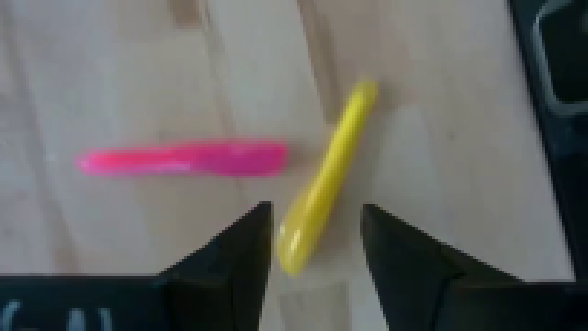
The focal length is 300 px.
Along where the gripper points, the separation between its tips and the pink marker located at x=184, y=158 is 2.2 centimetres.
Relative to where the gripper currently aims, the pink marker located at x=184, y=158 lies 5.7 centimetres to the left and 1.7 centimetres up.
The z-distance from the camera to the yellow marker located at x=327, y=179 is 12.3 centimetres.
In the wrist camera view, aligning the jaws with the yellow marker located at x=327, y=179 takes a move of 0.3 centimetres to the right and 0.9 centimetres up.
